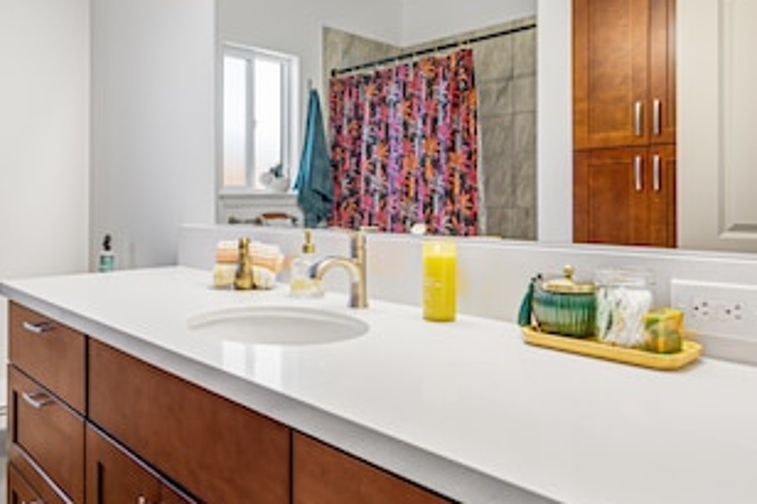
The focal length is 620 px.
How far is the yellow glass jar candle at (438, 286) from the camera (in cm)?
123.2
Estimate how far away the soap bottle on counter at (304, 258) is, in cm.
154.1
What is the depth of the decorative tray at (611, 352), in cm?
90.8
